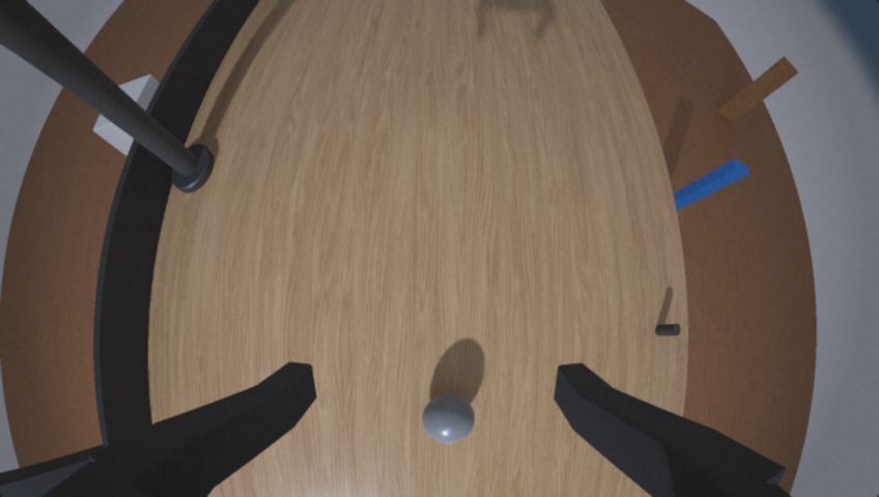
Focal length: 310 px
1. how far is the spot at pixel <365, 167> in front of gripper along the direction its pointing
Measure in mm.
367 millimeters forward.
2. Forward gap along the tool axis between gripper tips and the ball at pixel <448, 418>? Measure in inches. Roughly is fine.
9 inches or so.
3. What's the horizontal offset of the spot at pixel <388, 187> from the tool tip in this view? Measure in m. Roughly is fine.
Estimate: 0.08 meters to the left.
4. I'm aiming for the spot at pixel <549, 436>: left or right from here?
Hmm, right.
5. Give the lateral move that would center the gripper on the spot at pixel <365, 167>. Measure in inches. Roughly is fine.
5 inches to the left, roughly.
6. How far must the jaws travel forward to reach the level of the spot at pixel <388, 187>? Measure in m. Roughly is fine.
0.36 meters or so.
